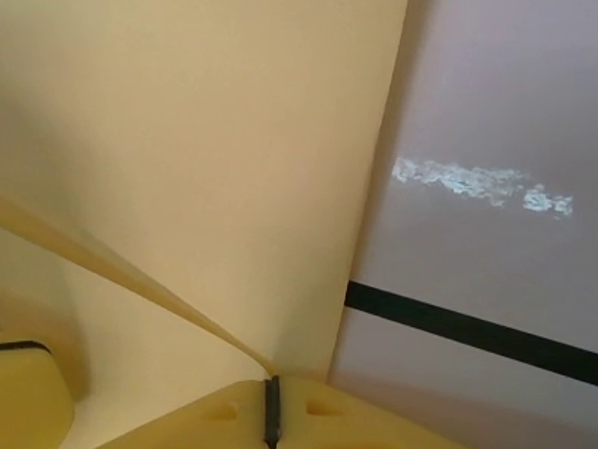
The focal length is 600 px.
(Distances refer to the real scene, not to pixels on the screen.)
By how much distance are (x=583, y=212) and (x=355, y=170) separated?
0.030m

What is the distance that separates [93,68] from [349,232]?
0.193 feet

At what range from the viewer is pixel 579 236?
0.247 feet

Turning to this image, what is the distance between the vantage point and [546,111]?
76 millimetres

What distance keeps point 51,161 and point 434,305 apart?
3.14 inches

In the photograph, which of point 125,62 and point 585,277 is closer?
point 585,277

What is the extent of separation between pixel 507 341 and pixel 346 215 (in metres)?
0.028

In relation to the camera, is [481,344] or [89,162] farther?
[89,162]

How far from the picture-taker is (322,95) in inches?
3.48

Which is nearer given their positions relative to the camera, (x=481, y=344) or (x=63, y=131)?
(x=481, y=344)

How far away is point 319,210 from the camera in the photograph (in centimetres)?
9.1

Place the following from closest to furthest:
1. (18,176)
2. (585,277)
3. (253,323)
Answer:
(585,277)
(253,323)
(18,176)

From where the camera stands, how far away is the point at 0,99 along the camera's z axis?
0.124 meters

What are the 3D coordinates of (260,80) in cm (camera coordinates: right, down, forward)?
(-0.6, -2.3, 9.2)

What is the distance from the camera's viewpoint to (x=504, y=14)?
7.7 cm

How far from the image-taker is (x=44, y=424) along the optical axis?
0.101m

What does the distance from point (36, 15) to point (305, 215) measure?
7.2cm

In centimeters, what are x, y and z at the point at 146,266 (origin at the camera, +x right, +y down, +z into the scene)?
(-2.8, 0.8, 10.8)

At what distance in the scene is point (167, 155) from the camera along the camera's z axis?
0.336ft

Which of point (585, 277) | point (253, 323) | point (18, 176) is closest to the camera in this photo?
point (585, 277)

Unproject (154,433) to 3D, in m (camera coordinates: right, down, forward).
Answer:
(-0.018, 0.026, 0.074)

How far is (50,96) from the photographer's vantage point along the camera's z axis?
115 millimetres
